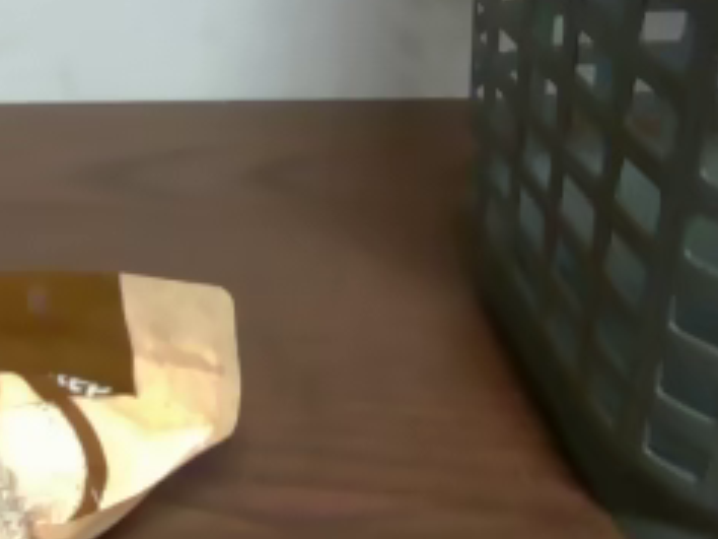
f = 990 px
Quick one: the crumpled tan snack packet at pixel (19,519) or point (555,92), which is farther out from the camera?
point (555,92)

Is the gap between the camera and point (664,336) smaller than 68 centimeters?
yes

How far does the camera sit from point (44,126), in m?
~0.570 meters

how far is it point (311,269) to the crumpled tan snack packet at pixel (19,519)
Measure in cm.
~22.3 centimeters

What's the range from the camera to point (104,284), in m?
~0.318 meters

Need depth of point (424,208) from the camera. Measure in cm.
~52.0 centimeters

